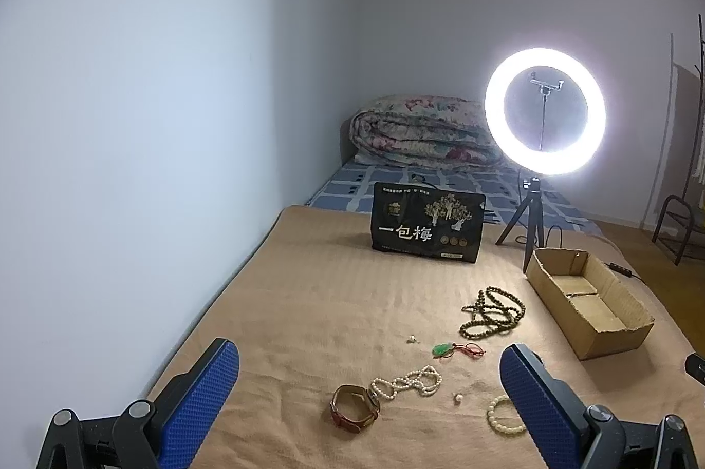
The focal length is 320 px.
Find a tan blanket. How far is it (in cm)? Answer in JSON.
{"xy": [320, 313], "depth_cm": 51.4}
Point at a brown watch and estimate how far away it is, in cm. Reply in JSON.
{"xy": [349, 424], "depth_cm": 33.0}
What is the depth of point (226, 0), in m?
0.402
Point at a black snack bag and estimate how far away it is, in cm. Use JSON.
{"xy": [420, 220], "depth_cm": 65.9}
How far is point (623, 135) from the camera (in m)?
1.499
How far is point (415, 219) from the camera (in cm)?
66.1
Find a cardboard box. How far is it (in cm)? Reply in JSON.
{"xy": [600, 317], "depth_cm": 47.9}
